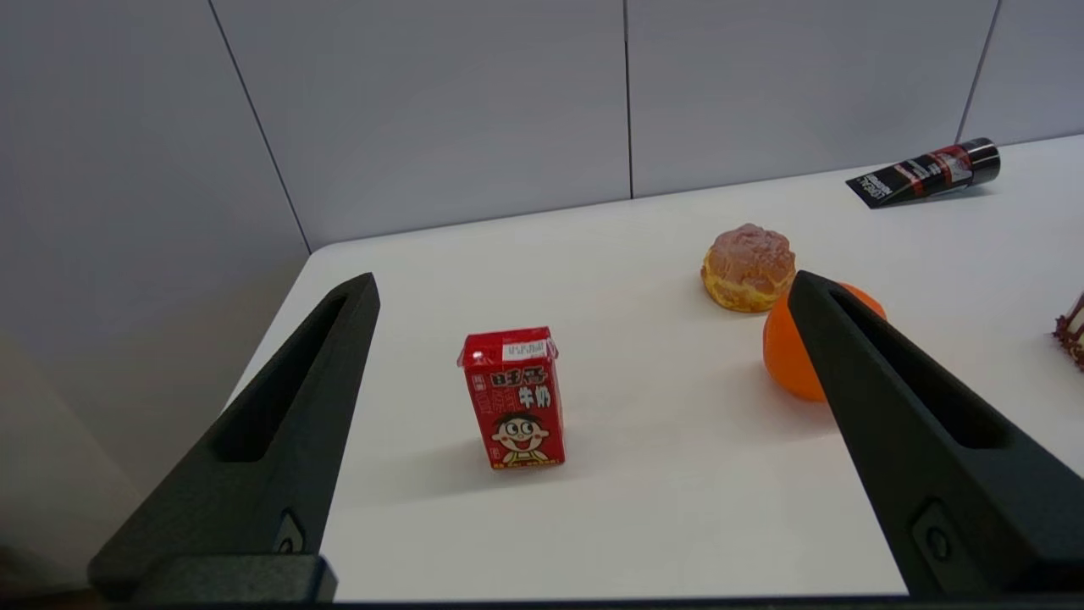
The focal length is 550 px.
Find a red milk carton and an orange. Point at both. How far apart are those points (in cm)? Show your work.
Red milk carton: pixel (506, 358), depth ≈ 30.5 cm
Orange: pixel (788, 365), depth ≈ 34.4 cm
Difference in the image plane ≈ 17.5 cm
Depth difference = 34.4 - 30.5 = 3.9 cm
Distance = √(difference in the image plane² + depth difference²) = √(17.5² + 3.9²) = 17.9 cm
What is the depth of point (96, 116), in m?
0.566
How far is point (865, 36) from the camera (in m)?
0.587
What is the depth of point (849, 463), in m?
0.320
